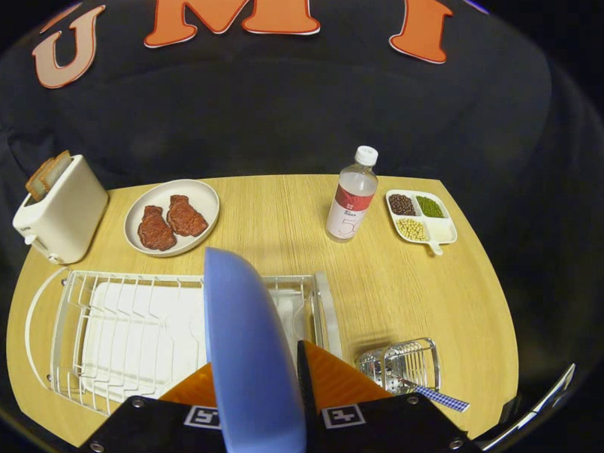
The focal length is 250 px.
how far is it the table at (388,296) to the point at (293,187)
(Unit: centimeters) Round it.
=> It's about 31 cm.
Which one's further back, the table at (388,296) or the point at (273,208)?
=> The point at (273,208) is the more distant one.
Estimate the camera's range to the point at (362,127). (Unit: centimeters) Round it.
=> It's about 51 cm away.
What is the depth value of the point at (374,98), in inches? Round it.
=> It's roughly 18 in from the lens.
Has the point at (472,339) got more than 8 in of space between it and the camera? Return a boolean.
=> true
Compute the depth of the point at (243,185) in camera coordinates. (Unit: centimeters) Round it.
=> I'd say 50 cm.
